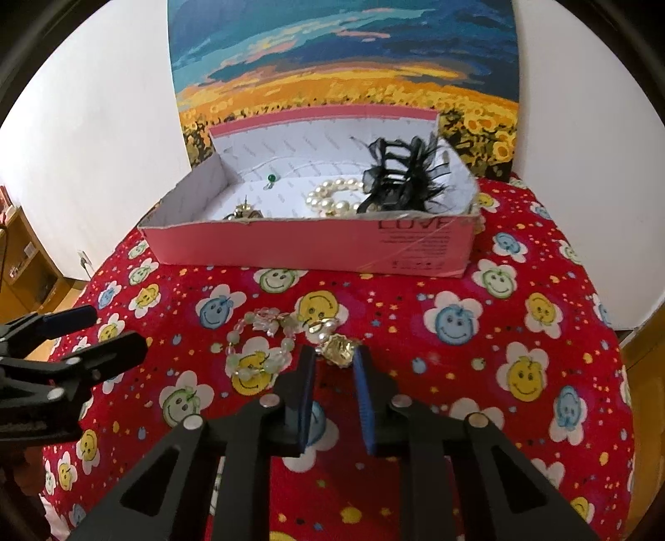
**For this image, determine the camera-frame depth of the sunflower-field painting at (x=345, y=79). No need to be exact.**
Depth: 24cm.

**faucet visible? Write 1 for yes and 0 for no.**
0

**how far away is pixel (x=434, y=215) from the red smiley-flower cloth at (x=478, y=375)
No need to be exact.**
The distance is about 9cm.

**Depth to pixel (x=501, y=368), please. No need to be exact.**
That's 12cm.

